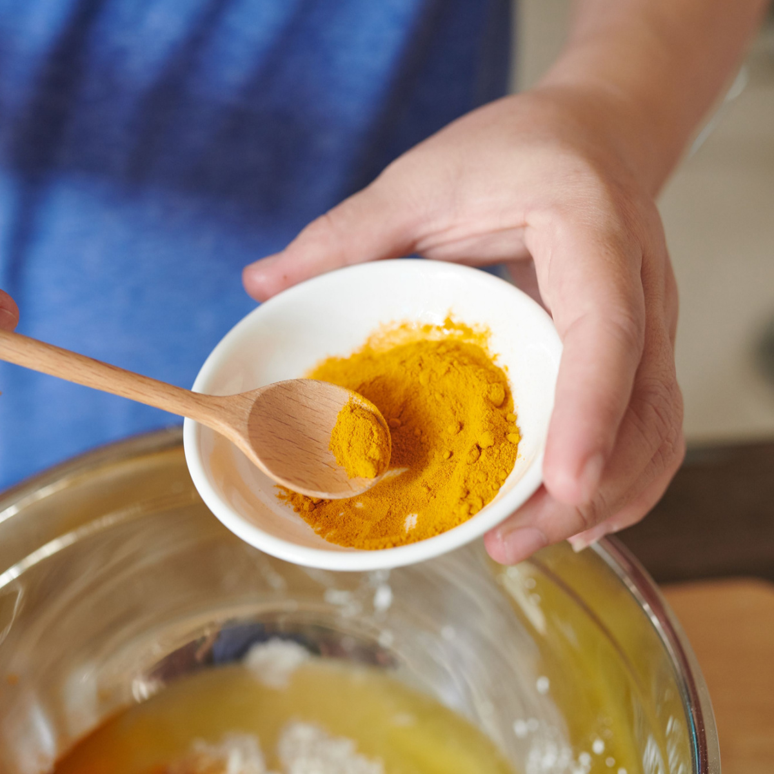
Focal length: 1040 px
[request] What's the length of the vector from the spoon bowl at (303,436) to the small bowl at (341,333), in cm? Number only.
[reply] 3.6
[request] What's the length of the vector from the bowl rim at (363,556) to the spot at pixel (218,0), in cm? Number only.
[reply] 17.8
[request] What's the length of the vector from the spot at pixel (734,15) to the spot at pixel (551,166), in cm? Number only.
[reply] 11.9
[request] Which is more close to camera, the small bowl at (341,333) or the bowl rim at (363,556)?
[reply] bowl rim
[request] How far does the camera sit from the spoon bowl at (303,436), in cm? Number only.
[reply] 26.6
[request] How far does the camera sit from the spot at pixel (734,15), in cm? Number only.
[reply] 34.0
